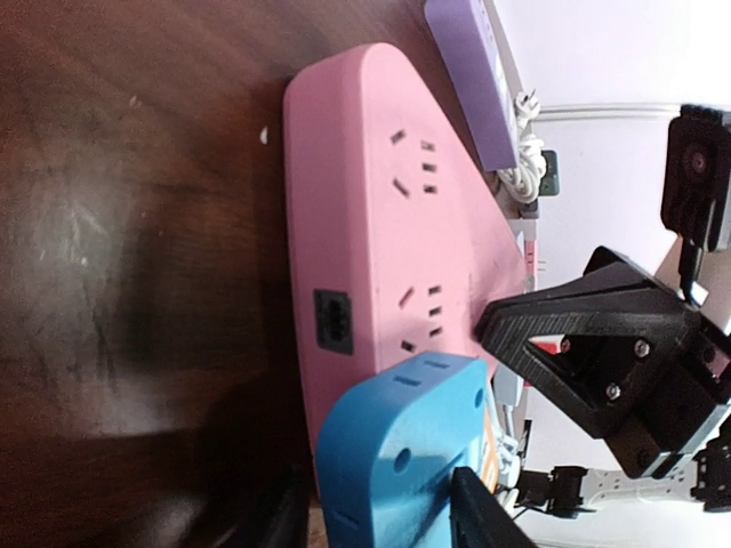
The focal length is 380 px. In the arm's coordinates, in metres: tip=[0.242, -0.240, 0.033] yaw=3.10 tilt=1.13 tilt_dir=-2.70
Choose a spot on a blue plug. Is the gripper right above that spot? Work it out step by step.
Blue plug: at (400, 456)
Spot straight below the gripper: (294, 459)
Error right in the image ≈ -0.015 m (measured parallel to the ground, though from here the point appears right of the landing spot)
Error up in the image ≈ 0.017 m
Image right, in the arm's axes = (cos(yaw), sin(yaw)) = (cos(3.10), sin(3.10)) = (-0.999, 0.042)
Image up, in the arm's axes = (-sin(yaw), cos(yaw)) = (-0.042, -0.999)
Move = error right × image right + error up × image up = -0.015 × (-0.999, 0.042) + 0.017 × (-0.042, -0.999) = (0.014, -0.018) m
New position = tip + move = (0.242, -0.240) + (0.014, -0.018) = (0.256, -0.258) m
Distance to move = √(0.014² + (-0.018)²) = 0.023 m
Lined up (within 0.02 m)? 0.023 ≥ 0.02, so no
